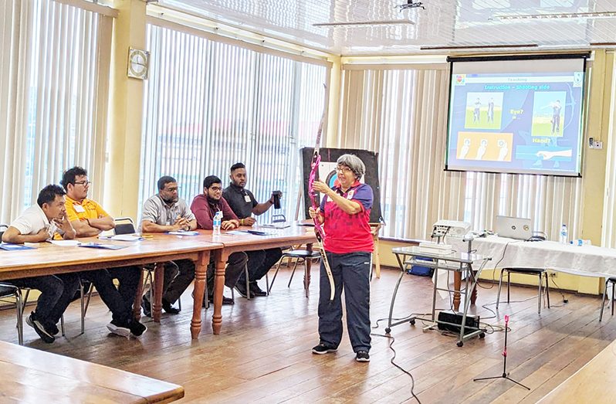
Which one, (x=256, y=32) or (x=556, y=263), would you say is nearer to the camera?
(x=556, y=263)

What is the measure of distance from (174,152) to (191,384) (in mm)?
3944

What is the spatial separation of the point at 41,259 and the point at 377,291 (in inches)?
176

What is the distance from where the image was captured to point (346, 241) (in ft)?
16.3

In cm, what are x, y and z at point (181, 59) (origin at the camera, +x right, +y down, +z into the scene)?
(-137, -155, 774)

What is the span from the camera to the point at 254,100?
8.82m

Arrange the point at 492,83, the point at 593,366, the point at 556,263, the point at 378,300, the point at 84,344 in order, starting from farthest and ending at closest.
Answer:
the point at 492,83
the point at 378,300
the point at 556,263
the point at 84,344
the point at 593,366

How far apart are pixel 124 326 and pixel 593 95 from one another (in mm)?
6014

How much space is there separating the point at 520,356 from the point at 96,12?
4.89 m

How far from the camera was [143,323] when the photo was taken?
5820 mm

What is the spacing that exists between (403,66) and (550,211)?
2713mm

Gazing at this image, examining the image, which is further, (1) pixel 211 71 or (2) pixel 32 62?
(1) pixel 211 71

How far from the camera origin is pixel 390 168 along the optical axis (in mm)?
9812

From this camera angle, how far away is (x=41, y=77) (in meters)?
6.36

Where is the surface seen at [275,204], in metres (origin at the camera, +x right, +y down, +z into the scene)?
(-0.34, 0.02, 7.39)

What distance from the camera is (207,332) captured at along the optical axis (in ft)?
18.4

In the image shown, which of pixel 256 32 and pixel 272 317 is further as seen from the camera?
pixel 256 32

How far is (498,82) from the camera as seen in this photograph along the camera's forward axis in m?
8.95

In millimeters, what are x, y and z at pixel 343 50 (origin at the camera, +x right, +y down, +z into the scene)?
(485, -2046, 9672)

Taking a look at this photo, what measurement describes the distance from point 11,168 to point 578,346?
4972 mm

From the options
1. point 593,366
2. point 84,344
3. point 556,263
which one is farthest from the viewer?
point 556,263

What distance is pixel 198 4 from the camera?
7.27m

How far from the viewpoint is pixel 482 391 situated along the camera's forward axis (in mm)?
4480
